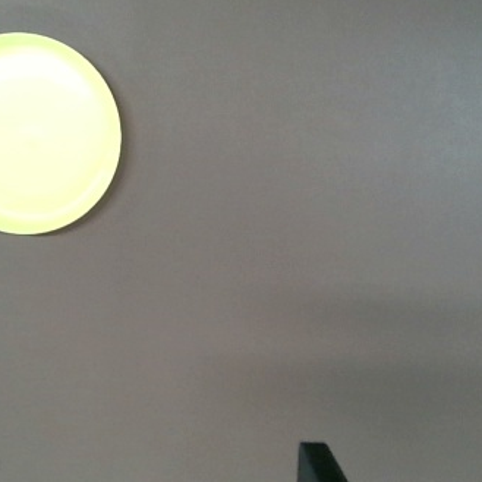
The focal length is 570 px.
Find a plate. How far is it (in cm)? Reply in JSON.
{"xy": [22, 136], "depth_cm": 53.6}
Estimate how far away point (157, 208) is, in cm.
55.4
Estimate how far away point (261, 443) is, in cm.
59.3
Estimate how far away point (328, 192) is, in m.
0.552
